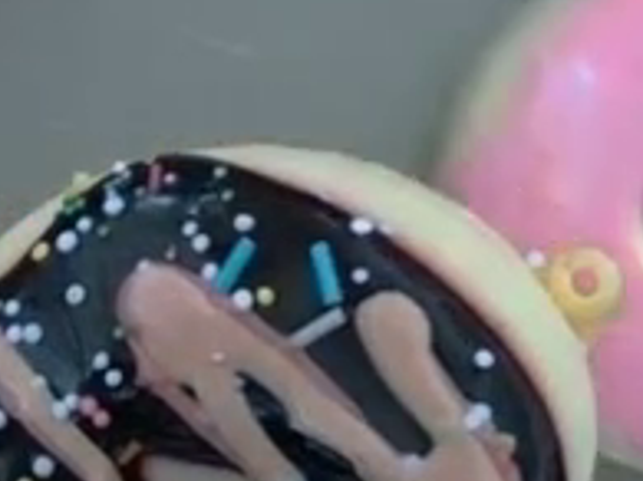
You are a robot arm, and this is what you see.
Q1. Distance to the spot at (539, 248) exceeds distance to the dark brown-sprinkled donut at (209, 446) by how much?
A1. It's 0.069 m farther away.

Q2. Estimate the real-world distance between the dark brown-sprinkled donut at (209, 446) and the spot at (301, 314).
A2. It's about 0.014 m.

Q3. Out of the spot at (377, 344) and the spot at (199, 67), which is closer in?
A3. The spot at (377, 344) is closer.

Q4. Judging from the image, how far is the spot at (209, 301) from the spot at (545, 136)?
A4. Best guess: 0.086 m.

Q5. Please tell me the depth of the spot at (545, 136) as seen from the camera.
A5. Roughly 0.160 m.

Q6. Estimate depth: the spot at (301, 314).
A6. That's 0.085 m.

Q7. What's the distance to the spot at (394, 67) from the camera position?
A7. Around 0.187 m.

